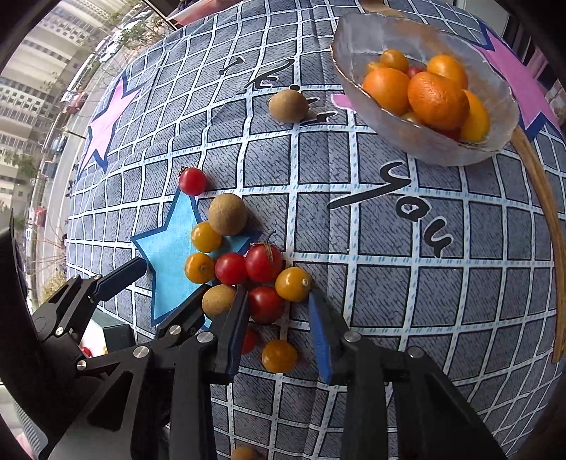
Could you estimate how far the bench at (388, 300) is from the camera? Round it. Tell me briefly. Maybe 5 inches.
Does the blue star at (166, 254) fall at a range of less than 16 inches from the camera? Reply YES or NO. YES
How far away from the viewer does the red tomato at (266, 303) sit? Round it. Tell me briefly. Maybe 5 inches.
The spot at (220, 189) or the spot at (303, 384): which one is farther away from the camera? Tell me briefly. the spot at (220, 189)
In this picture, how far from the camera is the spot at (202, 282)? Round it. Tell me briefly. About 6 inches from the camera.
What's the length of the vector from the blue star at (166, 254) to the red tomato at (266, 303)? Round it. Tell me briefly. My estimate is 4 inches.
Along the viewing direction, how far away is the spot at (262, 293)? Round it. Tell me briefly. It's roughly 5 inches from the lens.
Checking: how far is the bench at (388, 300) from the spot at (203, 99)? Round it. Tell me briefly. Looks like 9 inches.
